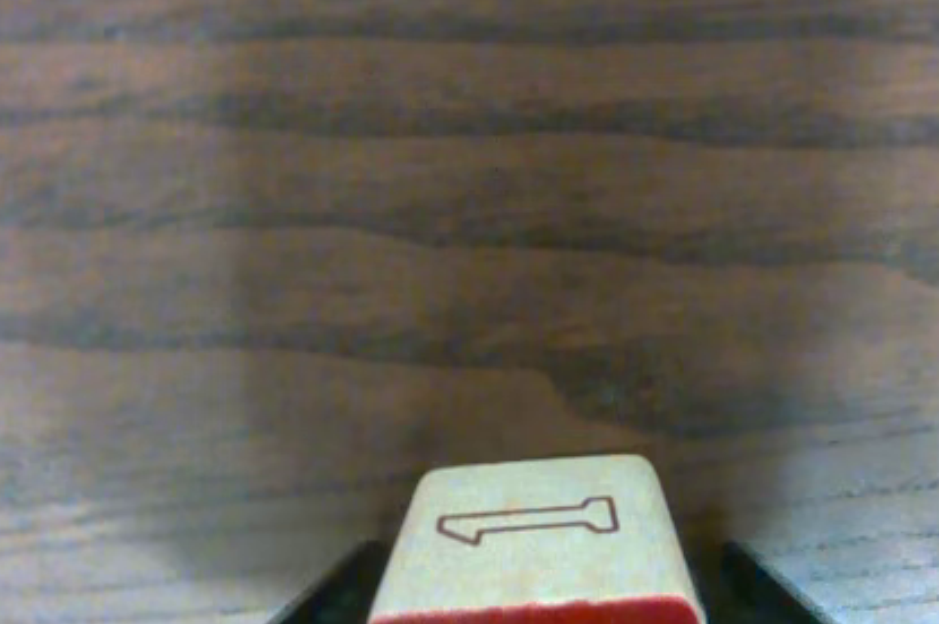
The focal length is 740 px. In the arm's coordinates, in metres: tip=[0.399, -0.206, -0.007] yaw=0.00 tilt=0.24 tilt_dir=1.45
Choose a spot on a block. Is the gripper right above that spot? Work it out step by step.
Block: pixel (535, 620)
Spot straight below the gripper: (536, 585)
Gap right in the picture ≈ -0.001 m
Gap up in the picture ≈ 0.015 m (measured parallel to the ground, though from here the point appears below the landing spot)
Picture right, in the arm's axes = (cos(yaw), sin(yaw)) = (cos(0.00), sin(0.00)) = (1.000, 0.000)
Picture up, in the arm's axes = (-sin(yaw), cos(yaw)) = (0.000, 1.000)
Move = gap right * picture right + gap up * picture up = -0.001 * (1.000, 0.000) + 0.015 * (0.000, 1.000) = (-0.001, 0.015) m
New position = tip + move = (0.399, -0.206) + (-0.001, 0.015) = (0.398, -0.191) m
Distance to move = sqrt((-0.001)^2 + 0.015^2) = 0.015 m
Lined up (within 0.02 m)? 0.015 < 0.02, so yes
